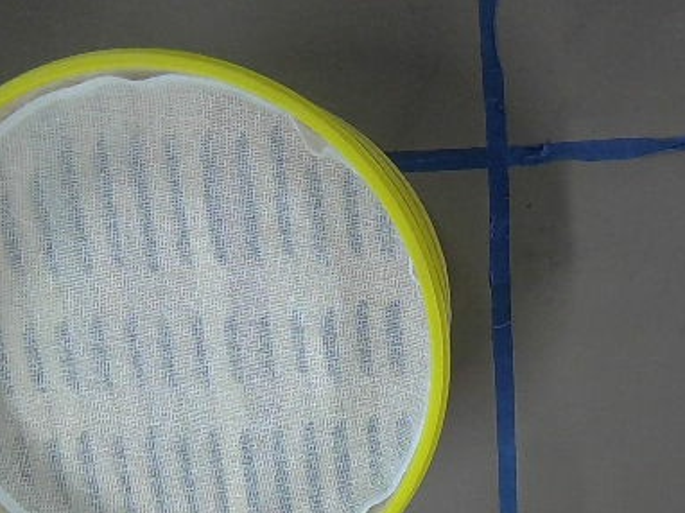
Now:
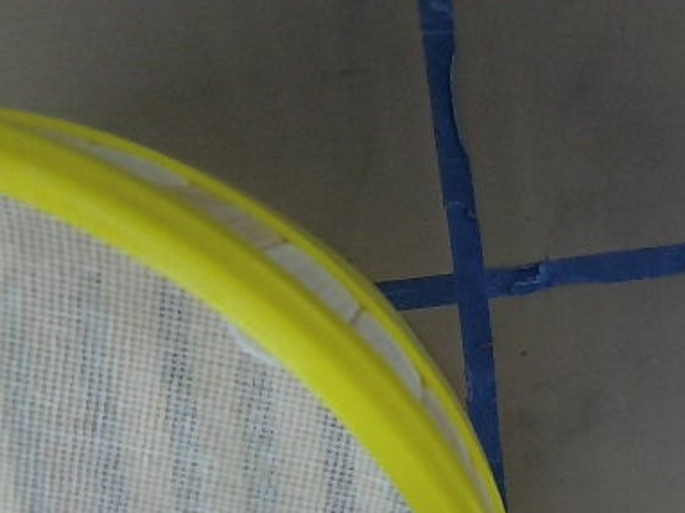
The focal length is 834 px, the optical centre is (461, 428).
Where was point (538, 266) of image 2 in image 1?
[543, 146]
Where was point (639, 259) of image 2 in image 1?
[610, 146]
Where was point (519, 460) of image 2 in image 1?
[521, 282]
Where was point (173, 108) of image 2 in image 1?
[314, 23]
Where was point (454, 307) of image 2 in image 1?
[485, 170]
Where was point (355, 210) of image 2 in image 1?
[425, 99]
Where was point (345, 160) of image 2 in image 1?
[421, 65]
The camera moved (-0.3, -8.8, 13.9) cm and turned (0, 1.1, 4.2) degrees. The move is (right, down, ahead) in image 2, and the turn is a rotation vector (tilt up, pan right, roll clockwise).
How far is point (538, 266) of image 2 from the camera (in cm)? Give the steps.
Match in image 1: (543, 146)
Lens distortion: small
With the camera's turn undone = (543, 146) rotated by (0, -1.1, -4.2) degrees = (506, 142)
Parallax in y = 142 − 266 = -124 px
Pixels from centre = 142 − 428 = -286 px
Depth = (focal length × move down − pixels from centre × move ahead) ÷ parallax = (834 × (-8.8) − (-286) × 13.9) ÷ (-124) = (-7339.2 − (-3975.4)) ÷ (-124) = -3363.8 ÷ (-124) = 27.1 cm
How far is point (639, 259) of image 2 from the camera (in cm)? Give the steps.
Match in image 1: (610, 146)
Lens distortion: small
With the camera's turn undone = (610, 146) rotated by (0, -1.1, -4.2) degrees = (573, 137)
Parallax in y = 137 − 259 = -122 px
Pixels from centre = 137 − 428 = -291 px
Depth = (focal length × move down − pixels from centre × move ahead) ÷ parallax = (834 × (-8.8) − (-291) × 13.9) ÷ (-122) = (-7339.2 − (-4044.9)) ÷ (-122) = -3294.3 ÷ (-122) = 27.0 cm
